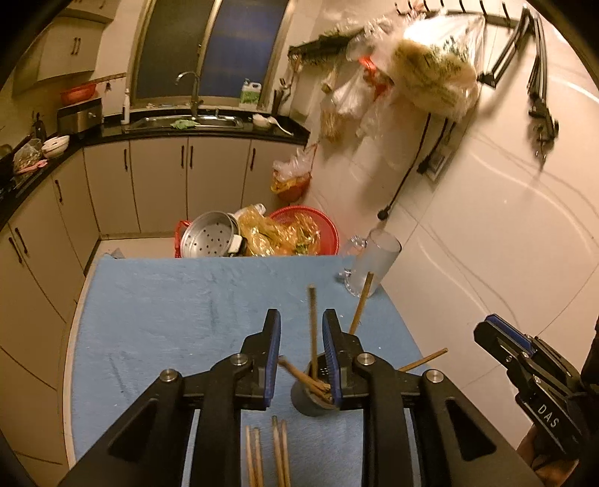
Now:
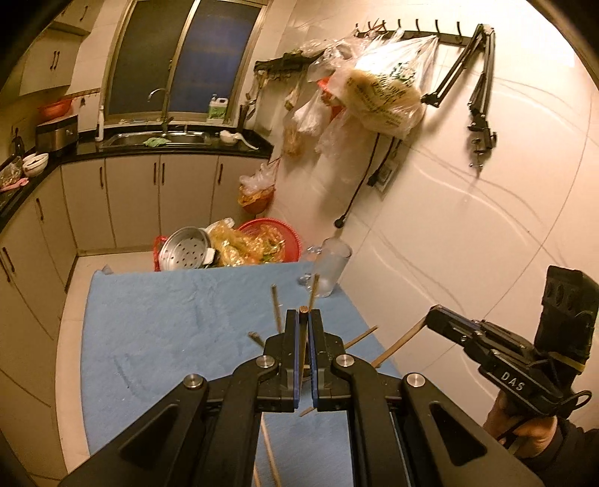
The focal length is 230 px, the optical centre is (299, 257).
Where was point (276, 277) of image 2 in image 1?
[309, 271]
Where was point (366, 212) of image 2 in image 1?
[414, 203]
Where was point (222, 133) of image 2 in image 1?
[255, 117]
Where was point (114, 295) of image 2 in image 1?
[118, 282]
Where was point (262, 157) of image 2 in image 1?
[298, 143]
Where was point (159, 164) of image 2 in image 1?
[187, 147]
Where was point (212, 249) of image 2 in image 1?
[238, 236]
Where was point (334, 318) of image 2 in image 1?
[375, 322]
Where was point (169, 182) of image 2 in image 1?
[197, 166]
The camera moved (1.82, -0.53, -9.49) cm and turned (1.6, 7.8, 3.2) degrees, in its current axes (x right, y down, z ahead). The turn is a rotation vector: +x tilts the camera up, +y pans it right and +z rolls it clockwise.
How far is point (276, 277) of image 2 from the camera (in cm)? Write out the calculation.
Same point in image 1: (309, 271)
Lens distortion: small
Corrected for the turn = (309, 271) rotated by (-1.6, -7.8, -3.2) degrees = (279, 278)
Shift in x = 279 - 276 = 3 px, too small to triangulate
Depth by eye ≈ 64.1 cm
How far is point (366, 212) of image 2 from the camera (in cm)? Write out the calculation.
Same point in image 1: (414, 203)
Lens distortion: too large to triangulate
Depth by eye ≈ 73.6 cm
